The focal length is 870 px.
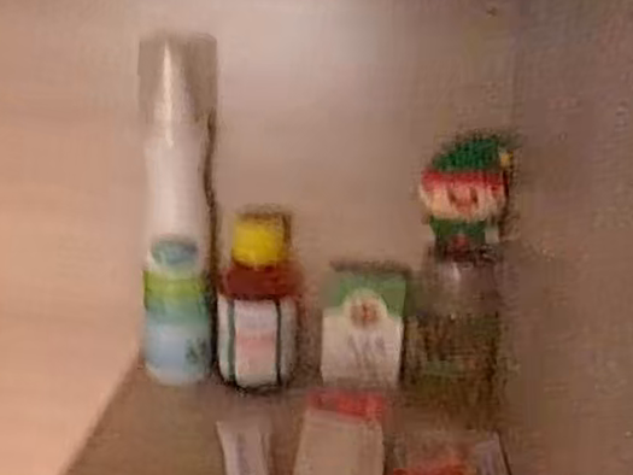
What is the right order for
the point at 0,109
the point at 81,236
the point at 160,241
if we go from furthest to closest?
the point at 81,236
the point at 0,109
the point at 160,241

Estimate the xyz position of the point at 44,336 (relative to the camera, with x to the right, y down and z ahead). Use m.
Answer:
(-0.254, 0.093, 0.800)

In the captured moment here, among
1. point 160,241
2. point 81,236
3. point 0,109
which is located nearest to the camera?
point 160,241

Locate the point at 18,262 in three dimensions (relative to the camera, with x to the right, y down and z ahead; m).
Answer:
(-0.268, 0.022, 0.774)

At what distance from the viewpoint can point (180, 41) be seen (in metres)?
0.480

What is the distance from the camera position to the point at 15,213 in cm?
75.7

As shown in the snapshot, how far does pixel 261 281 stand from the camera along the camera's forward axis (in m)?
0.509

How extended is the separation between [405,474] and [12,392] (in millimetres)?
495

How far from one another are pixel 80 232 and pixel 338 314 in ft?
1.191

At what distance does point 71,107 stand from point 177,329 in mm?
325

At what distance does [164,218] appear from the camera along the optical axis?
49.5 cm

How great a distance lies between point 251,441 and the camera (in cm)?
44.2

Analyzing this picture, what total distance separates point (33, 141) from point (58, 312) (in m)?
0.160

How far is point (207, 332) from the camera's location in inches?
20.49

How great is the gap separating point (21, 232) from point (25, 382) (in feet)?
0.481

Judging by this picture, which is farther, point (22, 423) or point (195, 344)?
point (22, 423)

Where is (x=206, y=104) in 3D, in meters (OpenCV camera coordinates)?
(-0.063, -0.077, 0.500)

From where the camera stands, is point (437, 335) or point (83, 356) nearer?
point (437, 335)

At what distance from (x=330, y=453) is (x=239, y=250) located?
146 mm

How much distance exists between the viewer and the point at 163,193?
491mm

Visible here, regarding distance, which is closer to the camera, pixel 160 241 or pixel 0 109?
pixel 160 241

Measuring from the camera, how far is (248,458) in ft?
1.392

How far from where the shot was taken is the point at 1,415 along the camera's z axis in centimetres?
79.8
